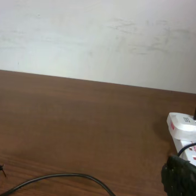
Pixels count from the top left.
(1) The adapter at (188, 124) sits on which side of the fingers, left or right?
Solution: right
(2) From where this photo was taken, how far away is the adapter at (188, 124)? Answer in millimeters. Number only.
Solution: 352
